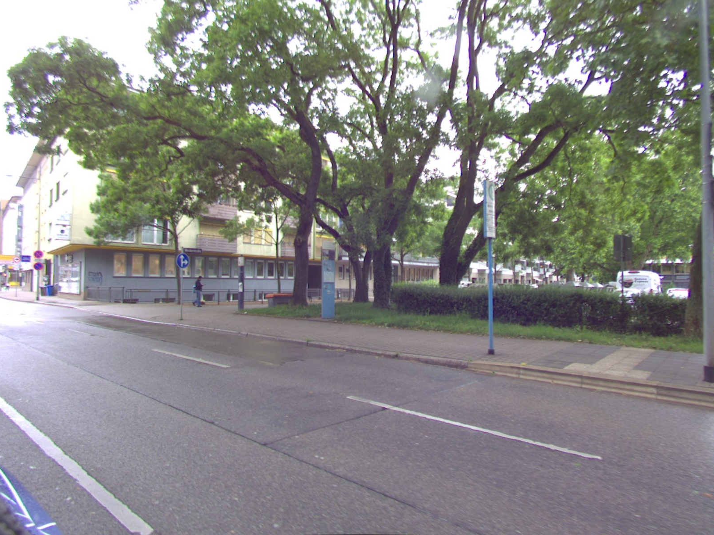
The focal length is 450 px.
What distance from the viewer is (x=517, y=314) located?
1411cm

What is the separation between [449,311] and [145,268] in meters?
27.9

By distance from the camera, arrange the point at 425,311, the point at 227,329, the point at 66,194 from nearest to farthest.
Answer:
the point at 227,329 → the point at 425,311 → the point at 66,194

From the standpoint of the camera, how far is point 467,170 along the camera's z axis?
18990mm

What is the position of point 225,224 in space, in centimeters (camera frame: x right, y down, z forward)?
(-1161, -373, 3946)

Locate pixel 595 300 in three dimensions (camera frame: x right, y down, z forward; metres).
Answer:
(6.82, 0.92, 12.66)

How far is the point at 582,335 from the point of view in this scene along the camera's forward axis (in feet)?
35.2

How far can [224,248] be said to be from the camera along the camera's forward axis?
38700 mm

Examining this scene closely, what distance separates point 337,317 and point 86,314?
12.9 meters

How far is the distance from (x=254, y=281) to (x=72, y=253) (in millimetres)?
14924

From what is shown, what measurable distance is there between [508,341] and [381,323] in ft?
15.1

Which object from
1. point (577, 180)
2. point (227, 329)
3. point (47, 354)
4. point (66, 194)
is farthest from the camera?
point (66, 194)

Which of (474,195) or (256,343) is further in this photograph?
(474,195)

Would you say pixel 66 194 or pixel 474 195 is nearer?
pixel 474 195

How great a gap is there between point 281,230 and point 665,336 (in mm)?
30484

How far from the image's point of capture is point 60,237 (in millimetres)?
30022

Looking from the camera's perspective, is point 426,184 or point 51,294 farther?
point 51,294

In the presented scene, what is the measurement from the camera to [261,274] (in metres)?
48.6

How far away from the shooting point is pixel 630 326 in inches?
482

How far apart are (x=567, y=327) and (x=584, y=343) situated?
3.54 m

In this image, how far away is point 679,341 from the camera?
975 cm

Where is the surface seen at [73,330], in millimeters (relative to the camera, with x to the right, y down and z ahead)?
(-8863, 1917, 14095)

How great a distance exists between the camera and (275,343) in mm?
11846
